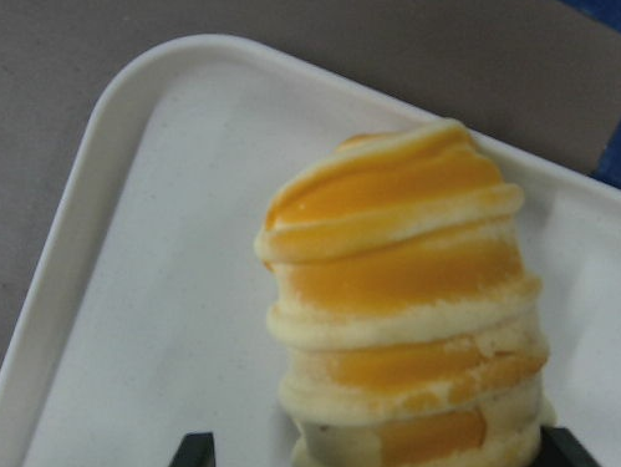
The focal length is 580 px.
I'd like the distance from the camera to the spot at pixel (214, 278). Give it in inches. No need to be exact.
Answer:
6 inches
Looking at this photo, is the spot at pixel (316, 278) or the spot at pixel (137, 207) farther from where the picture was taken?
Answer:
the spot at pixel (137, 207)
is the spot at pixel (345, 445) further away than 8 inches from cam
Answer:
no
depth from camera for the spot at pixel (97, 232)
Give it in inches. No need to be exact.
Answer:
6 inches
